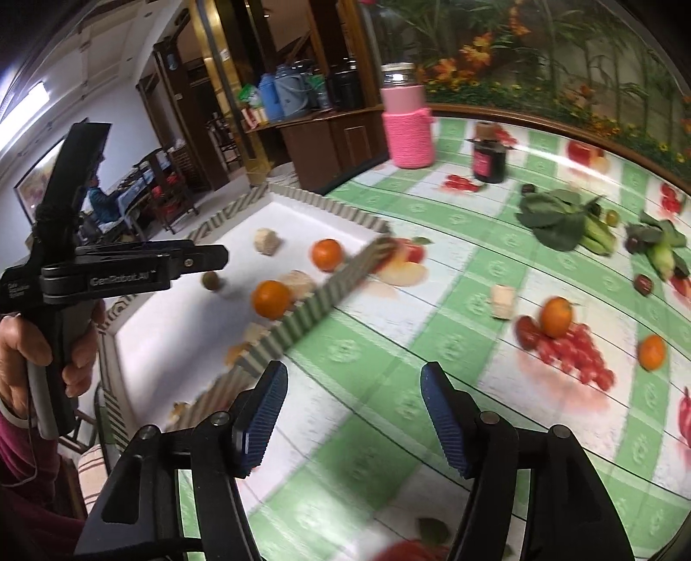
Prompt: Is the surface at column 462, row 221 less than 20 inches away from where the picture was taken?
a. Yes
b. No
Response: a

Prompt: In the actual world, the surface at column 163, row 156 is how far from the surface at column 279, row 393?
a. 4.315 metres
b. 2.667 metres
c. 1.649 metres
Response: a

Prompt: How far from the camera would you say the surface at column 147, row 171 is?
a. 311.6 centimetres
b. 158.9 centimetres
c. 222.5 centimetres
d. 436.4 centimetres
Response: c

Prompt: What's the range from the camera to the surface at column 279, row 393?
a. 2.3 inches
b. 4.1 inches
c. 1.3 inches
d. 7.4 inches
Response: b

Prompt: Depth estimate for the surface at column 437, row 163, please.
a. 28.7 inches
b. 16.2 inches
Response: b

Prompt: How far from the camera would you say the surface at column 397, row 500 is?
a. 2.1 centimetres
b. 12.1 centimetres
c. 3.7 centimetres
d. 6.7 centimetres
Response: b

